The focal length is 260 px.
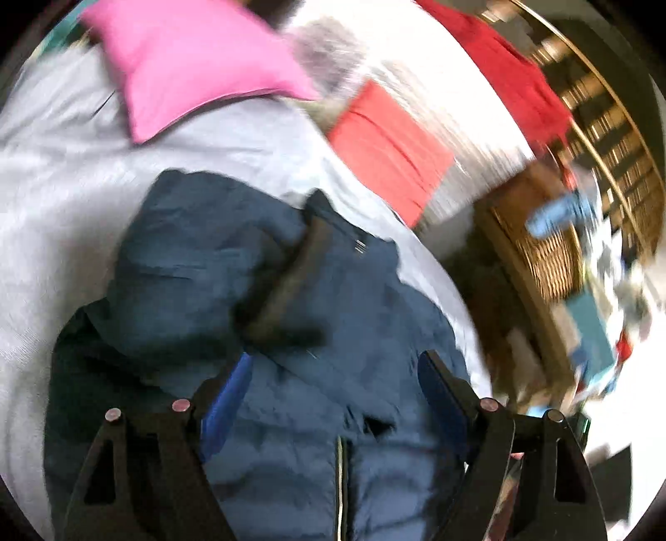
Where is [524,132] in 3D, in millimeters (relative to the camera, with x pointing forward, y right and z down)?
(642, 746, -595)

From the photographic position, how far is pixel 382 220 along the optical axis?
567 mm

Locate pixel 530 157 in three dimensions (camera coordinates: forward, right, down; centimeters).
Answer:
(67.8, 77.0, -49.6)

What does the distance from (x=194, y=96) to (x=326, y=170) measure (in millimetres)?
309

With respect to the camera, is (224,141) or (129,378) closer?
(129,378)

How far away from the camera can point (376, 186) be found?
27.11 inches

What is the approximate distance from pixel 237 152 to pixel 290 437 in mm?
385

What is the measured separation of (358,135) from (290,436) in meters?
0.735

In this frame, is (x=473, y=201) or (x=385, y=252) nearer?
(x=385, y=252)

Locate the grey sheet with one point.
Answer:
(63,187)

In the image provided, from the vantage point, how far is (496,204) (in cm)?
73.9

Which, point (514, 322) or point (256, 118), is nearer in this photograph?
point (256, 118)

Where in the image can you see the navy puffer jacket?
(267,291)

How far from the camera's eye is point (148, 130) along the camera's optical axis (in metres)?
0.188

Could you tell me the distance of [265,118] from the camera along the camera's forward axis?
1.200 ft

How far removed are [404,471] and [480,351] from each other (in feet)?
1.822

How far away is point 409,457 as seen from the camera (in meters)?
0.219

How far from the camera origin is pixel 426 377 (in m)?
0.103

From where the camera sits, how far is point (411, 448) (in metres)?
0.228
